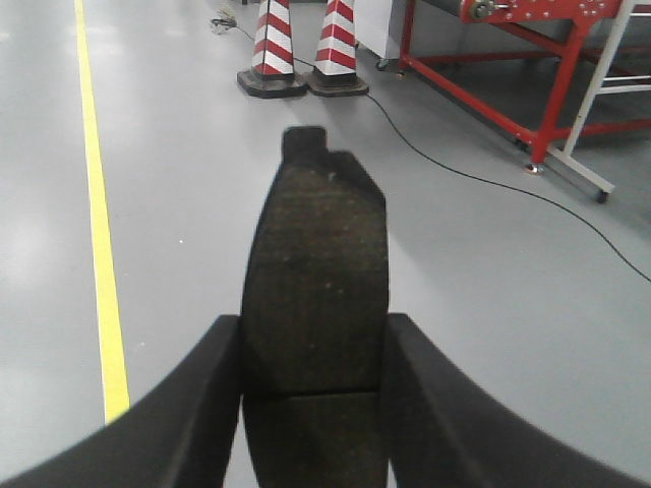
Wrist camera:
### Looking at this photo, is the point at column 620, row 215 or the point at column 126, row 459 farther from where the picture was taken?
the point at column 620, row 215

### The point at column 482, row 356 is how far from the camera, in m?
1.431 meters

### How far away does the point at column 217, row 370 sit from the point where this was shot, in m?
0.097 meters

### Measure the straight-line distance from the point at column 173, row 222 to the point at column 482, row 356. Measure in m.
1.130 meters

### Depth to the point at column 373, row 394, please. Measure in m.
0.118 meters

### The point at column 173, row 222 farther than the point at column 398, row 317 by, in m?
1.705 meters

